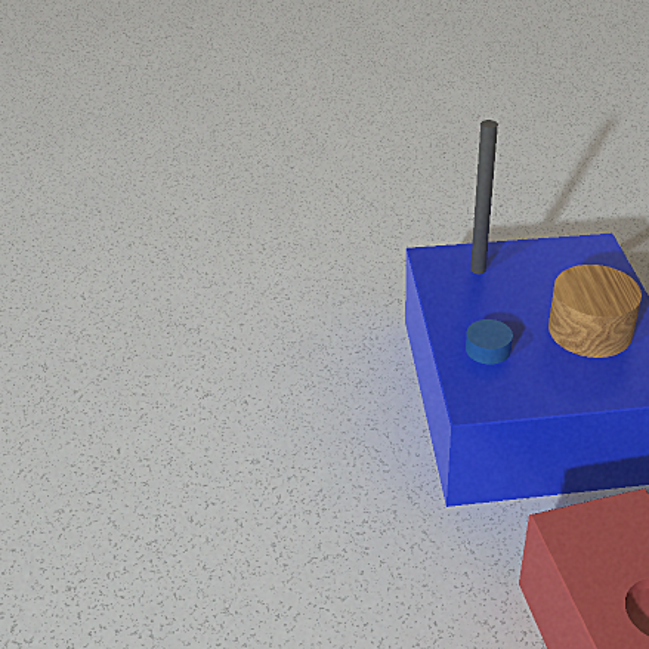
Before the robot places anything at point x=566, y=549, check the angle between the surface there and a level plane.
0°
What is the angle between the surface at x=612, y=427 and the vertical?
0°
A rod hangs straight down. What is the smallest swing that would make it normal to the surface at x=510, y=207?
0°
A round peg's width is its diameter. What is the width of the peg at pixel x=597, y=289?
1 in
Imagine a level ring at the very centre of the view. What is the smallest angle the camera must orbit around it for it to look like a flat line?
40°
